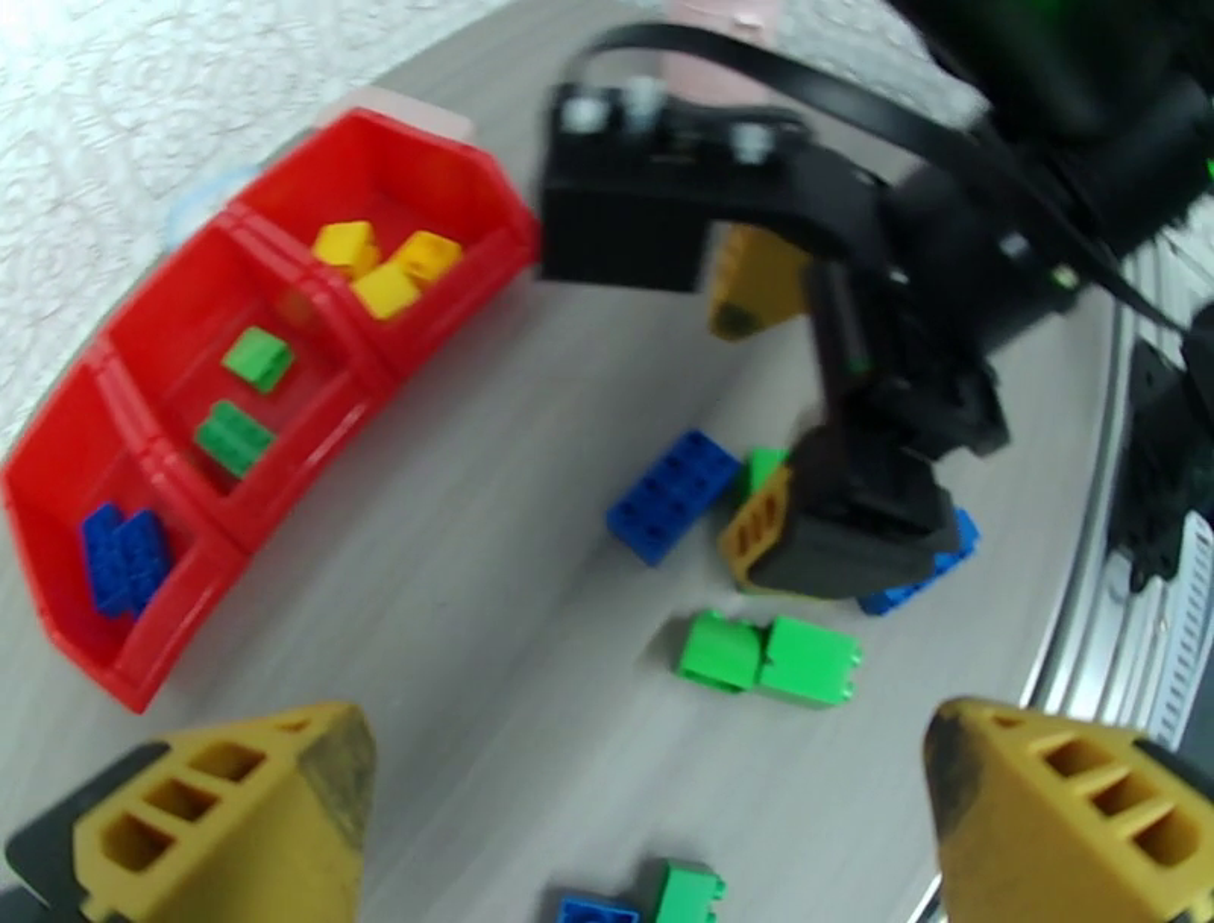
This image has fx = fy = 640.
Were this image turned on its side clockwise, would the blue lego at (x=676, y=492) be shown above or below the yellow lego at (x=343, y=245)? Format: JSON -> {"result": "below"}
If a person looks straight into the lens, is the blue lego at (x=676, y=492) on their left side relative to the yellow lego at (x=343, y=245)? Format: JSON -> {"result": "yes"}
